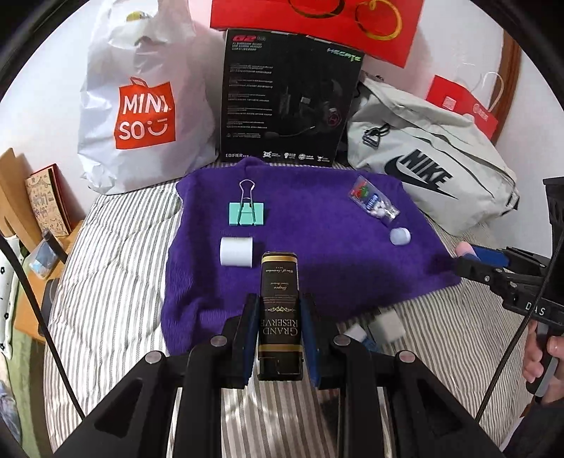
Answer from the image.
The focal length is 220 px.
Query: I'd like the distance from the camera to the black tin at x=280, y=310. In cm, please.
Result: Somewhere near 11.1 cm.
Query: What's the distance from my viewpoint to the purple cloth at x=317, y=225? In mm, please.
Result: 274 mm.
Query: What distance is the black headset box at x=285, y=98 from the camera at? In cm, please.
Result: It's 27.4 cm away.
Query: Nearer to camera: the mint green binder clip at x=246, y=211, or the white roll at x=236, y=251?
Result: The white roll is closer.
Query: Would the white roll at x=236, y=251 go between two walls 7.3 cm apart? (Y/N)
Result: Y
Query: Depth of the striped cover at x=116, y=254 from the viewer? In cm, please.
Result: Its depth is about 21.2 cm.
